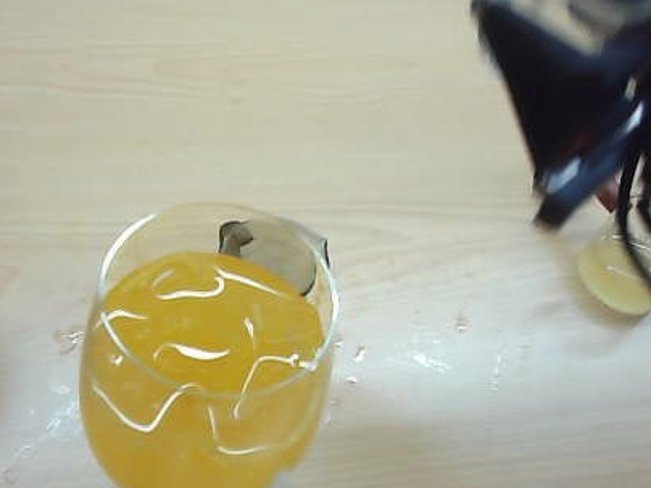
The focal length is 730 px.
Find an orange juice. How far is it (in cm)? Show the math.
Position in the image: (205, 374)
Edge pixels: (83, 361), (321, 408)
Span in pixels = √((321 - 83)² + (408 - 361)²) = 243 px
True span ≈ 7.1 cm
Depth = focal length × true span / span in pixels = 730 × 7.1 / 243 = 21.3 cm
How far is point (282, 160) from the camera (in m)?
0.526
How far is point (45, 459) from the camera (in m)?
0.362
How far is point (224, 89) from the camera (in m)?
0.564
